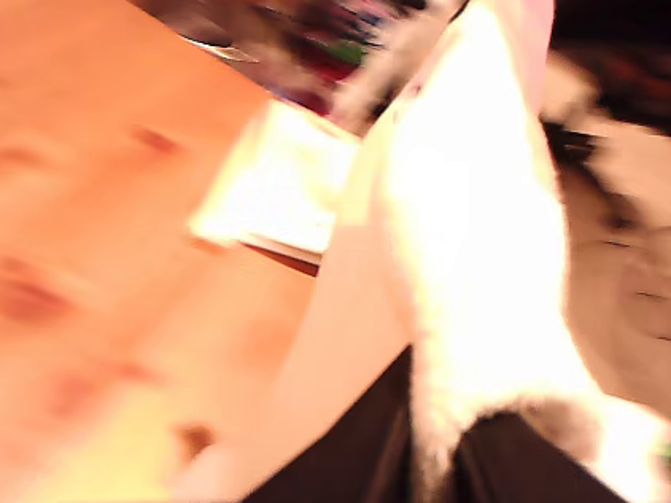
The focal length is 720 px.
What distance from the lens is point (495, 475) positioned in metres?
0.085

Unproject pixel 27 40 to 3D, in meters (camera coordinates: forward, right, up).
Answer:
(0.672, -0.274, 0.190)

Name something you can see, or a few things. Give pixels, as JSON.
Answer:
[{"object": "towel", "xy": [473, 187]}]

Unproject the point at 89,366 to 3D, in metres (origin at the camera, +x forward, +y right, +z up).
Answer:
(0.495, -0.158, -0.075)

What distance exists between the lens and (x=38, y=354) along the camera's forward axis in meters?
0.489

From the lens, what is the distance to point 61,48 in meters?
0.682

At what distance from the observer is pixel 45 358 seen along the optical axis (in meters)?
0.489

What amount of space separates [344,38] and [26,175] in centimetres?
80.6

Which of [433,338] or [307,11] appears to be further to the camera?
[307,11]

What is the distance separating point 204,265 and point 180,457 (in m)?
0.160

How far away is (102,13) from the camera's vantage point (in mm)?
738

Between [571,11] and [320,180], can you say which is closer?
[571,11]

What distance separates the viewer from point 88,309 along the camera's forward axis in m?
0.522

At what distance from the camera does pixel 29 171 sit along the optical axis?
0.578 metres

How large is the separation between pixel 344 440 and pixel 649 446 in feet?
1.990

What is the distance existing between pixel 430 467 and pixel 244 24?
3.470 feet

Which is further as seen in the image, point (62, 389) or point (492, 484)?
point (62, 389)

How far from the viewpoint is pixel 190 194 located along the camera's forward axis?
2.054 feet
